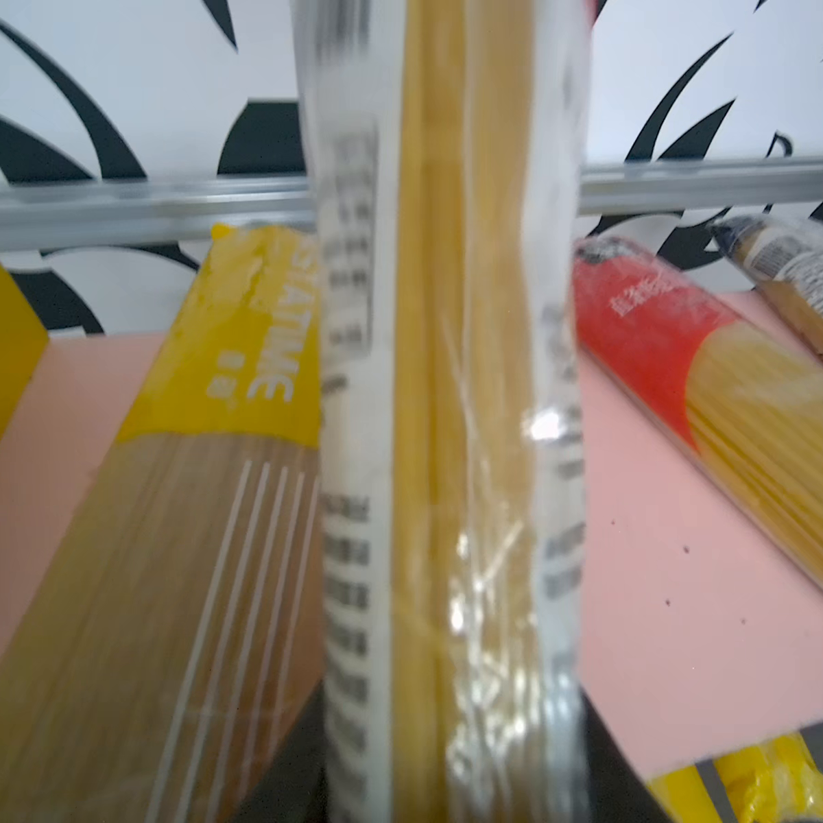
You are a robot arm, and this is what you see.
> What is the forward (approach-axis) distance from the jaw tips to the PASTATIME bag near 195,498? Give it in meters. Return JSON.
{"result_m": 0.050}
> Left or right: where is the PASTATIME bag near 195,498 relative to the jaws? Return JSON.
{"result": "left"}
